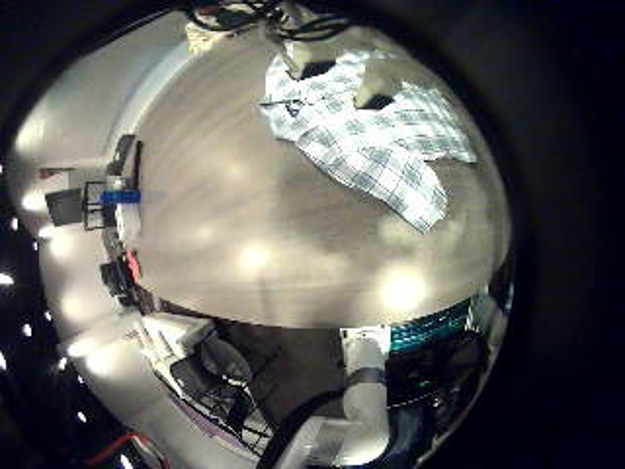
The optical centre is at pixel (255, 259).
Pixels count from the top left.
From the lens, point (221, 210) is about 35.1 centimetres away.
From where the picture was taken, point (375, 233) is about 19.9 centimetres away.
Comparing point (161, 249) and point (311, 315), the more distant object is point (161, 249).
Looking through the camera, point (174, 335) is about 148.4 centimetres away.
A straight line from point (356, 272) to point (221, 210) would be 32.7 centimetres long.
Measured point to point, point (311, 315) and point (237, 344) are 174.7 centimetres apart.
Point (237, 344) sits 170.2 centimetres from the camera.
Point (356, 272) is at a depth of 22.9 centimetres.
